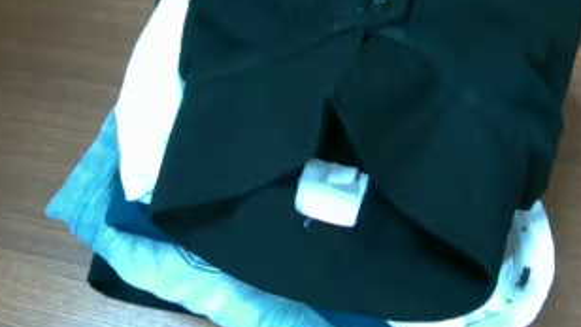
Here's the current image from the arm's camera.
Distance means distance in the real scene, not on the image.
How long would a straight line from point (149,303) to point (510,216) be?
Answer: 24.6cm
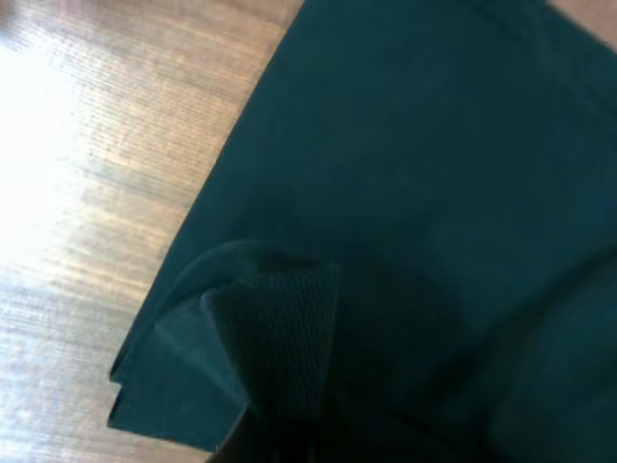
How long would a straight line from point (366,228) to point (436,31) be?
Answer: 10.5cm
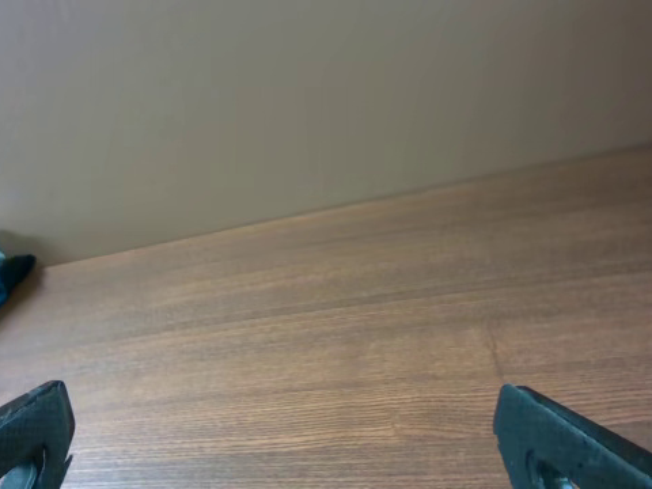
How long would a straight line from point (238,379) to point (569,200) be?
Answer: 40.5cm
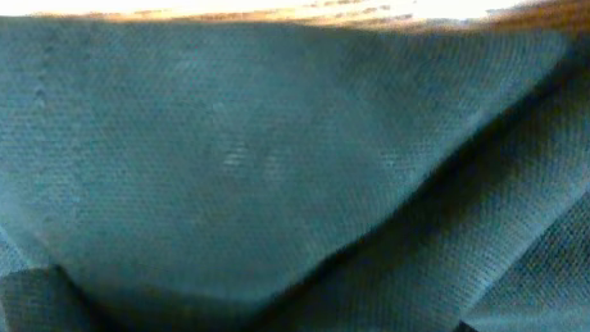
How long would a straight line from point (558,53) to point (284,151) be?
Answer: 5.4cm
